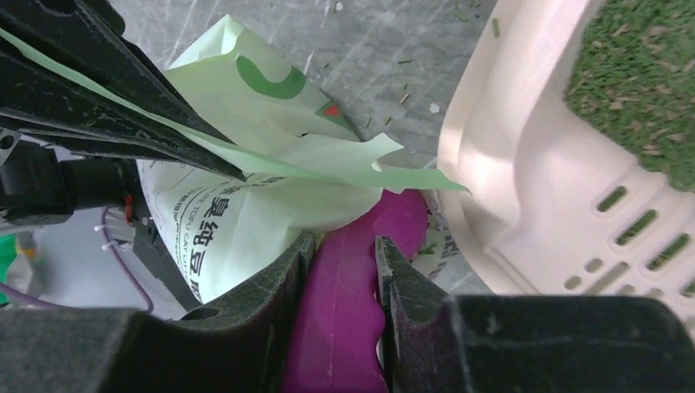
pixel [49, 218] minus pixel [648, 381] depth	40.1 cm
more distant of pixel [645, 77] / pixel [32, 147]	Pixel [32, 147]
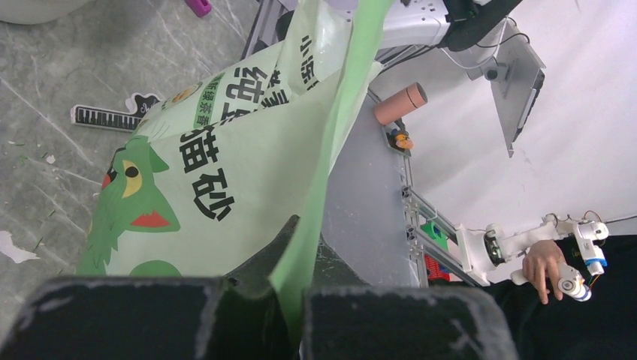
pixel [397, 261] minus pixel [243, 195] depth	50.0 cm
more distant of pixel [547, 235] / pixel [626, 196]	Pixel [626, 196]
